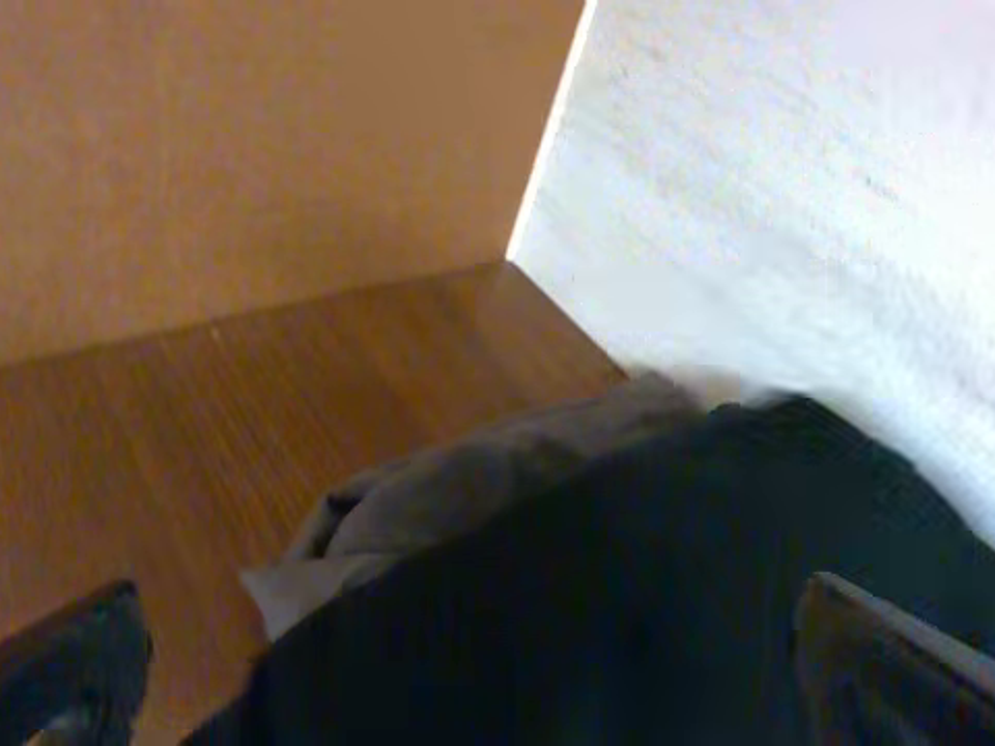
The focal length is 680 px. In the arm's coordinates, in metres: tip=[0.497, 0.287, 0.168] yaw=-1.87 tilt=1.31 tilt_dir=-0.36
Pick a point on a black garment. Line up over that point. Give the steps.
Black garment: pixel (579, 628)
Spot straight below the gripper: below the image
Gap right in the image ~ 0.058 m
Gap up in the image ~ 0.058 m
Image right, in the arm's axes = (cos(yaw), sin(yaw)) = (cos(-1.87), sin(-1.87)) = (-0.295, -0.956)
Image up, in the arm's axes = (-sin(yaw), cos(yaw)) = (0.956, -0.295)
Move = gap right * image right + gap up * image up = 0.058 * (-0.295, -0.956) + 0.058 * (0.956, -0.295) = (0.038, -0.073) m
New position = tip + move = (0.497, 0.287) + (0.038, -0.073) = (0.535, 0.214) m
Distance to move = sqrt(0.038**2 + (-0.073)**2) = 0.082 m
Lined up already (within 0.02 m)? 0.082 >= 0.02, so no
